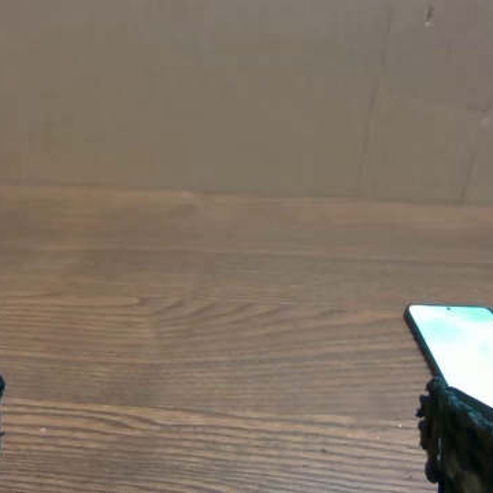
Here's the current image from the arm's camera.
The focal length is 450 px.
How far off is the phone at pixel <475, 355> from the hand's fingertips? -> 316 mm
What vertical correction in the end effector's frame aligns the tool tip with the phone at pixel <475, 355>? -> 150 mm down
